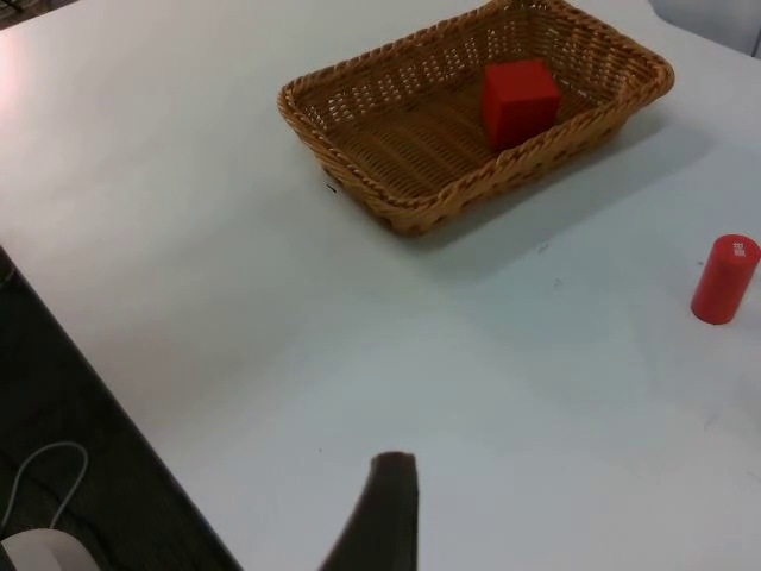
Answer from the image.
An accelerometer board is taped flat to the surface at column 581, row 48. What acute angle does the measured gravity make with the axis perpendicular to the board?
75°
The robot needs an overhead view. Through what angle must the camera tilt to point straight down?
44°
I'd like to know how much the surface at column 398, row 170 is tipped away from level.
0°
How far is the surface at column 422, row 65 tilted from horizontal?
73°
